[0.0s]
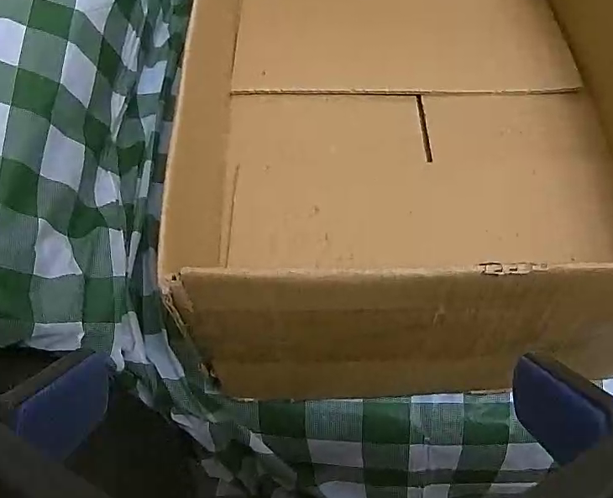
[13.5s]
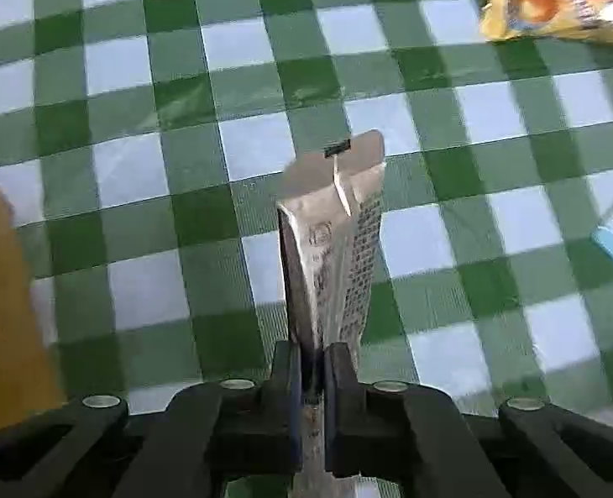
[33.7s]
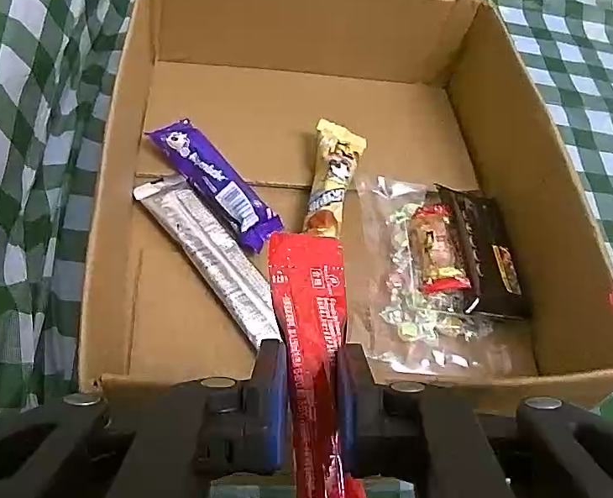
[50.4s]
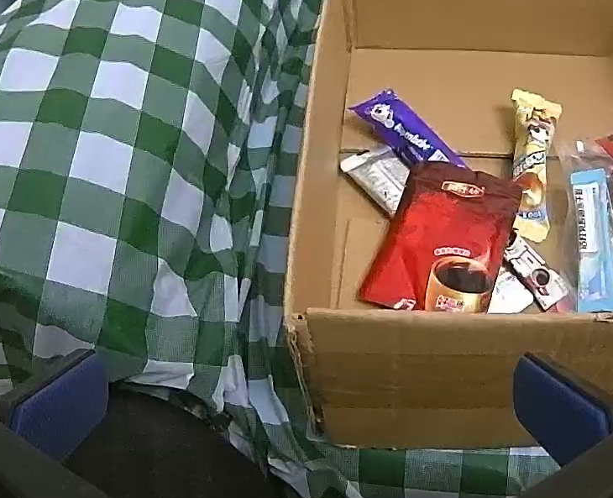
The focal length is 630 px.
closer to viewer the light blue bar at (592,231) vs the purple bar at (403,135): the light blue bar
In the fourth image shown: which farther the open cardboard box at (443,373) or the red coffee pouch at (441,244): the red coffee pouch
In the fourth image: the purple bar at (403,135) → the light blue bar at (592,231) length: 5.8 in
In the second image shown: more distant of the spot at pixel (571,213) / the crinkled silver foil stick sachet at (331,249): the spot at pixel (571,213)
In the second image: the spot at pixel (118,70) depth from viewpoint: 11.6 in
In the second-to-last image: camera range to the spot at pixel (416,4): 18.9 in
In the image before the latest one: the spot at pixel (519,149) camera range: 17.1 in
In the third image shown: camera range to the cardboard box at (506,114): 17.8 in
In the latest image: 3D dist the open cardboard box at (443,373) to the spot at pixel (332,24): 10.3 in
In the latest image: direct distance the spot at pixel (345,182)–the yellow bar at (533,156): 5.2 in
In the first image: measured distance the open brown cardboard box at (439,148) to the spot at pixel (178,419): 9.4 in
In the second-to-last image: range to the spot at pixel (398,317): 15.8 in
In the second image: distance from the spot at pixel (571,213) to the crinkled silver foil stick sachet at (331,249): 8.1 in
